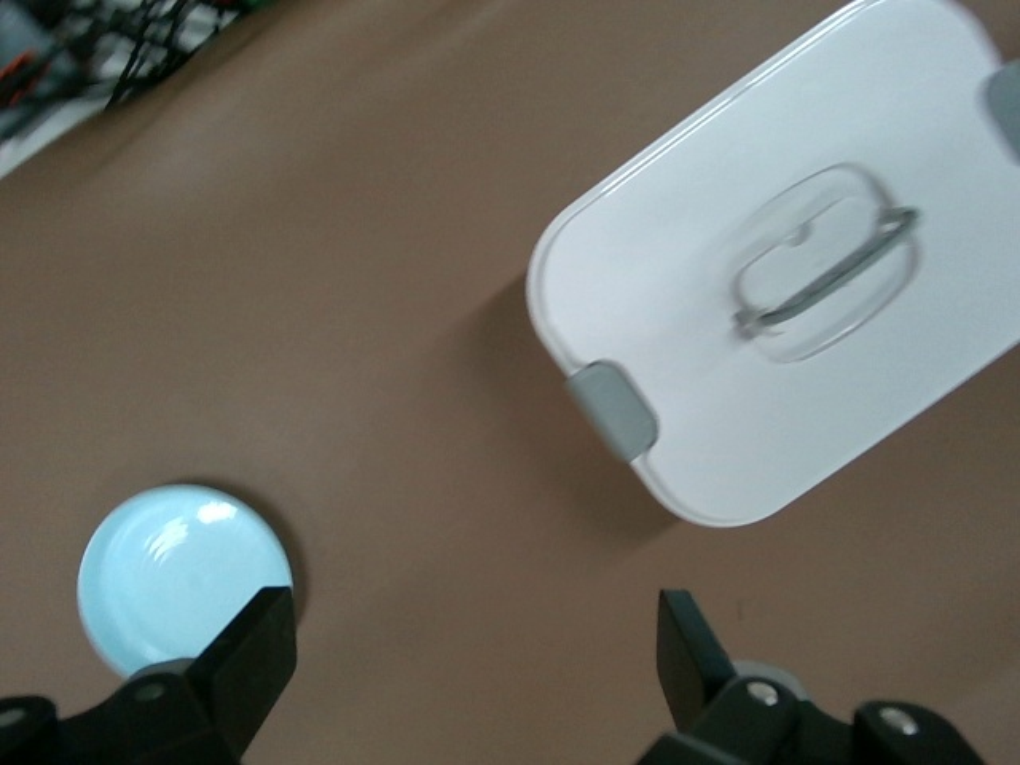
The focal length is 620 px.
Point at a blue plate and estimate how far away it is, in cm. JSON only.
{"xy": [176, 561], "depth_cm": 54.3}
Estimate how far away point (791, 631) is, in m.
0.56
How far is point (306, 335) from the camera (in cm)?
53.4
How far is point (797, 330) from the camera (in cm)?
38.8
